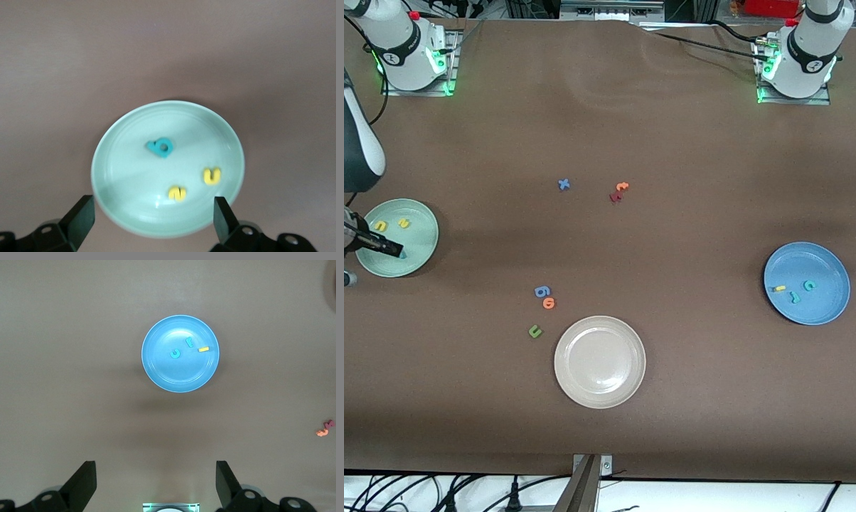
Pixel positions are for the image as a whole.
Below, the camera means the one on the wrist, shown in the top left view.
Does the green plate at pixel 118,157 fit in 3.4 in of space side to side? True or false?
False
Say the depth of the green plate at pixel 118,157. No need to be exact. Reply in plain English.
That's 11 in.
